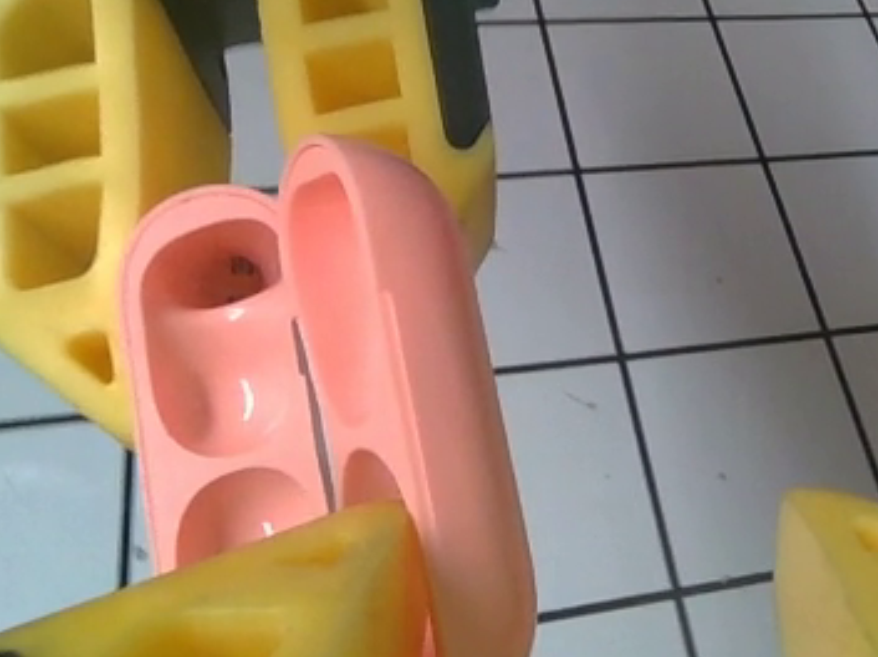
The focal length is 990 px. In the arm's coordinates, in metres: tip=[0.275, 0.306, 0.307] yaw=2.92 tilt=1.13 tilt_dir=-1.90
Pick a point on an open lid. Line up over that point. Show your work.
Open lid: pixel (416, 401)
Where the gripper would land: below the image
Error right in the image ≈ -0.019 m
Error up in the image ≈ 0.007 m
Image right, in the arm's axes = (cos(yaw), sin(yaw)) = (cos(2.92), sin(2.92)) = (-0.976, 0.220)
Image up, in the arm's axes = (-sin(yaw), cos(yaw)) = (-0.220, -0.976)
Move = error right × image right + error up × image up = -0.019 × (-0.976, 0.220) + 0.007 × (-0.220, -0.976) = (0.017, -0.011) m
Goal = tip + move = (0.275, 0.306) + (0.017, -0.011) = (0.292, 0.295) m
Length of the move = √(0.017² + (-0.011)²) = 0.02025 m
Lined up already (within 0.02 m)? 0.02025 ≥ 0.02, so no
